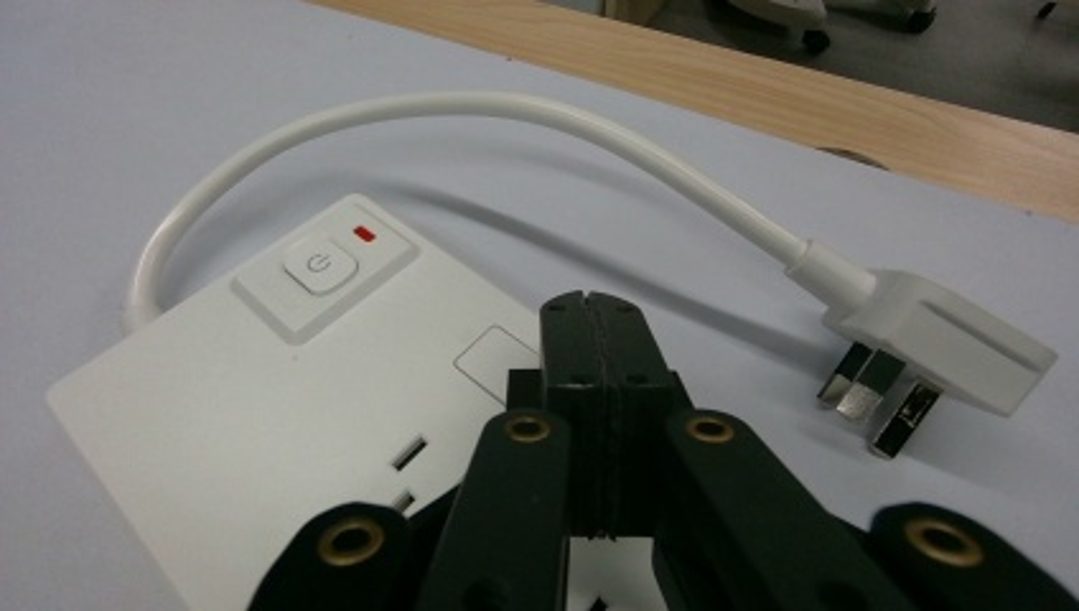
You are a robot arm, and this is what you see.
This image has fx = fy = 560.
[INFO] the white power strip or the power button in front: the white power strip
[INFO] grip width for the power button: 1.2cm
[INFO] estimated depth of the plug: 11.4cm
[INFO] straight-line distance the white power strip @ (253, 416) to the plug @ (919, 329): 13.8cm
